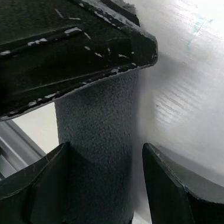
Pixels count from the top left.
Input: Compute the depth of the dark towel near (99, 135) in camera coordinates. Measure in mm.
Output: The distance from the camera to the dark towel near (99, 135) is 136 mm.
